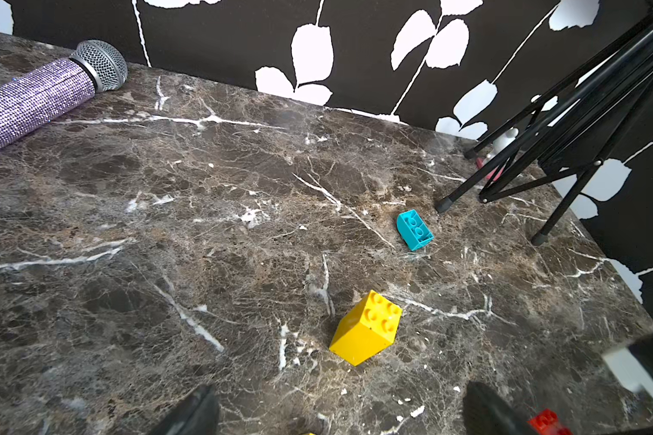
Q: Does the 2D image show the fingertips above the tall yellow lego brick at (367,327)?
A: No
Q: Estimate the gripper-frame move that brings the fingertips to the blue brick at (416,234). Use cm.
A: Right by 10.9cm, down by 9.2cm, forward by 28.6cm
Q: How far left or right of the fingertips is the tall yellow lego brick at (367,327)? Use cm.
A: Right by 2.5cm
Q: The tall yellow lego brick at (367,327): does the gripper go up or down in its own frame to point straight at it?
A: Down
